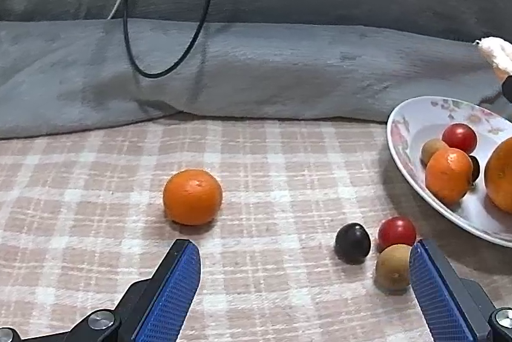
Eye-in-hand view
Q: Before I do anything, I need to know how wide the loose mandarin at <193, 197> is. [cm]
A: Maybe 3.6 centimetres.
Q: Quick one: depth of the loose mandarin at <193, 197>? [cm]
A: 20.6 centimetres, roughly.
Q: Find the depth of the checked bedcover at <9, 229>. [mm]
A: About 179 millimetres from the camera.
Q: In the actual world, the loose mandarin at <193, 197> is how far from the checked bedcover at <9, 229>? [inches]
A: Just about 5.1 inches.
